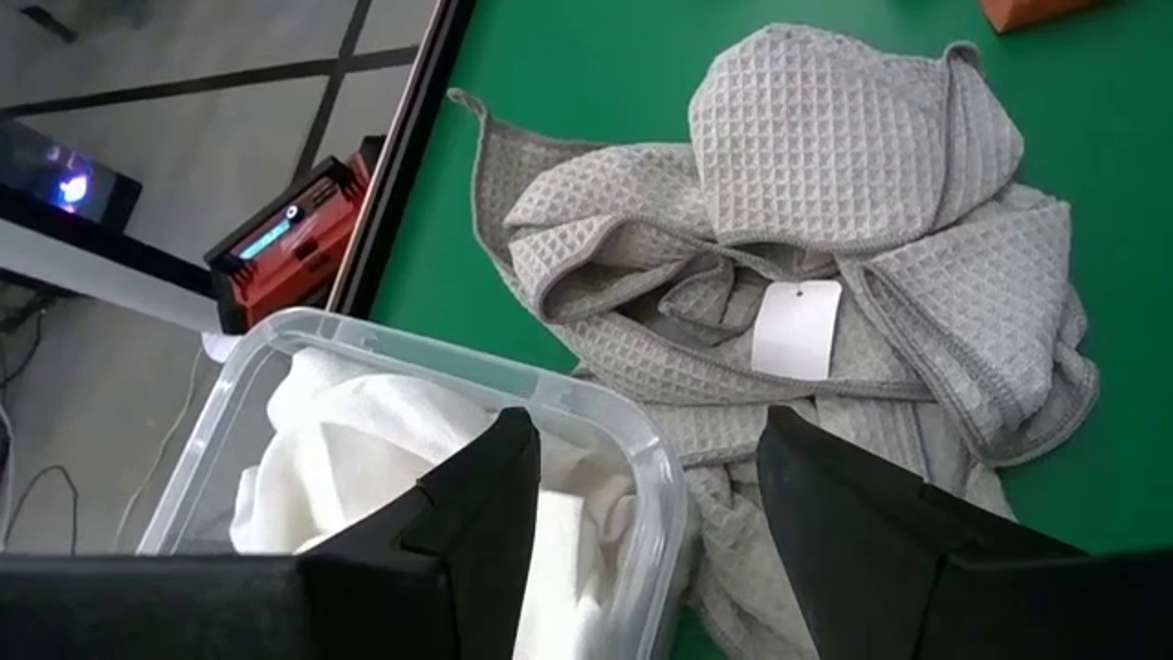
1. From the white tag at pixel <800, 303> to the white cloth at pixel <372, 428>: what is the 3D move in camera-relative left/right, up/down and forward/back? Round it.
Left by 16cm, then down by 4cm, then back by 9cm.
2. For the white cloth at pixel <372, 428> to end up at the dark grey waffle towel at pixel <836, 176>, does it shift right or left?
Right.
3. Given a 1.9cm finger opening, is the white tag narrow enough? Write 1 for yes and 0 for no.
0
4. Judging by the image, which way, down or up, should the white cloth at pixel <372, 428> go to reach the dark grey waffle towel at pixel <836, 176>?
Up.
